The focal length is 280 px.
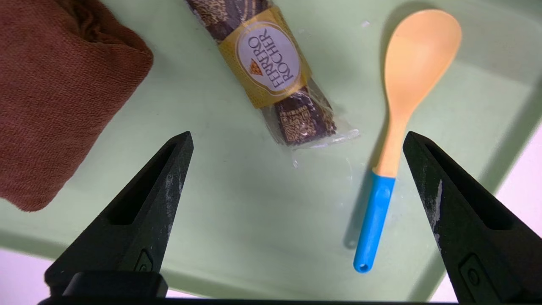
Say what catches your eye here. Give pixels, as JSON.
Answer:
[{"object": "oblong clear-wrapped packet", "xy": [271, 67]}]

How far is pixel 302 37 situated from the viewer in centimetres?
17.1

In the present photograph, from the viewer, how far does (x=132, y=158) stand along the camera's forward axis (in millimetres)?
198

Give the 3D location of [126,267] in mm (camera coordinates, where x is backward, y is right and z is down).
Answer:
(-62, -33, 26)

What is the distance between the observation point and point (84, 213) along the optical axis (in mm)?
213

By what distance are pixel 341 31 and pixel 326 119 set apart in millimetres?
57

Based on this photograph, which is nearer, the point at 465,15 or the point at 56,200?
the point at 465,15

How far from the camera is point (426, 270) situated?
22.5 cm

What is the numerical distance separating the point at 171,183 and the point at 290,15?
0.128 m

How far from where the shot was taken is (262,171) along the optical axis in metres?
0.200

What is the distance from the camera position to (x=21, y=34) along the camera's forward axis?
117mm

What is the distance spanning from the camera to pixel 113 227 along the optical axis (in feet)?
0.228

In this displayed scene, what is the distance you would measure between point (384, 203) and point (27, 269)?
11.68 inches

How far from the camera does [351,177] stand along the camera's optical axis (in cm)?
20.1

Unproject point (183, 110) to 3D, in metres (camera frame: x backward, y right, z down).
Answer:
(-0.186, -0.061, -0.030)

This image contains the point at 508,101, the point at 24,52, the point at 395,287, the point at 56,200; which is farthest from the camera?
the point at 395,287

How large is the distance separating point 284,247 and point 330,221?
0.141 feet

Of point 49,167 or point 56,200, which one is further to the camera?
point 56,200
